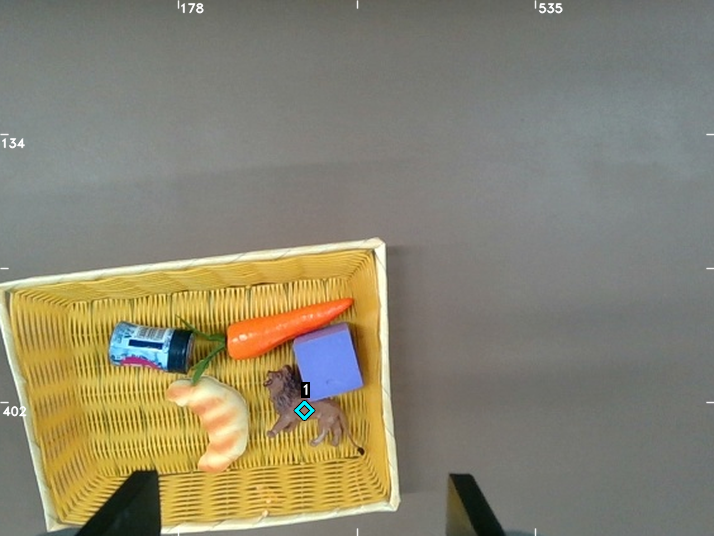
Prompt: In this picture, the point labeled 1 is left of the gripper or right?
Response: left

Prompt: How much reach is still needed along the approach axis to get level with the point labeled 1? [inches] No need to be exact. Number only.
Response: 14

